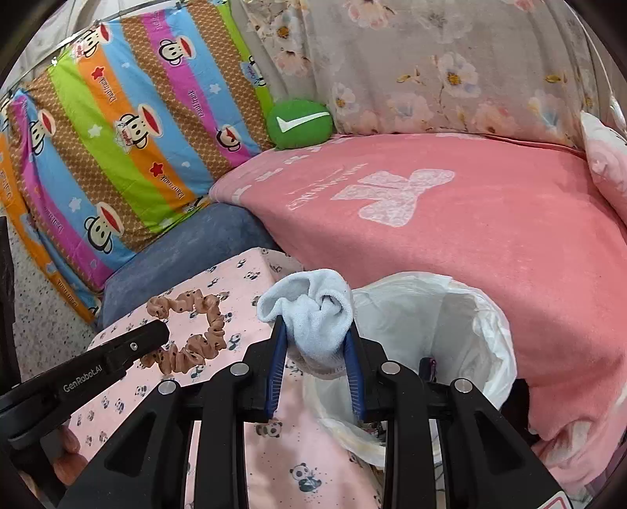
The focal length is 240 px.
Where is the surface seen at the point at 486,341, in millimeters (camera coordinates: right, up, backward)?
(200, -91, -221)

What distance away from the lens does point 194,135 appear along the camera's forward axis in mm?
915

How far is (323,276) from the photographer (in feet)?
0.409

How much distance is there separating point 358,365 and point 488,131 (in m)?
0.954

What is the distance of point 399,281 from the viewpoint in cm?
33.6

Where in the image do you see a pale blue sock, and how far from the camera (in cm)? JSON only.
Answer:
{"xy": [318, 313], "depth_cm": 11.3}

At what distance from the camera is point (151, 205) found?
893 mm

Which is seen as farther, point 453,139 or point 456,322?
point 453,139

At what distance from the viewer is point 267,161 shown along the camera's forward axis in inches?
42.97

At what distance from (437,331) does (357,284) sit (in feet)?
0.655

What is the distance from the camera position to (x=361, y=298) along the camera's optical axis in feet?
1.130

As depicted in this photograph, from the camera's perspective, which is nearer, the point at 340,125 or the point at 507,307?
the point at 507,307

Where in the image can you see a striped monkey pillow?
(118, 125)

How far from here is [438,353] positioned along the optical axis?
37.0 cm

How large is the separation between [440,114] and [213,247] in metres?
0.983

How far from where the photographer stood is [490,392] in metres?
0.169

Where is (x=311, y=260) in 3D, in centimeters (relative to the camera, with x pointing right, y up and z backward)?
(-0.9, 0.9, -63.4)

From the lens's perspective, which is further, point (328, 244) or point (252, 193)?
point (252, 193)

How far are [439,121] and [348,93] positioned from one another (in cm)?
44.0
